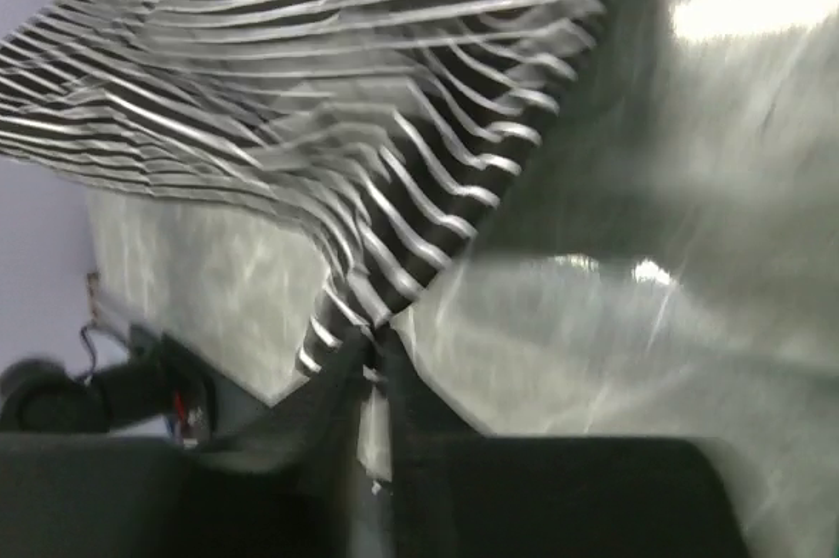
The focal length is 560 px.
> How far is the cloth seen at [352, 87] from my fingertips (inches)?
The fingertips are 4.6 inches from the cloth.
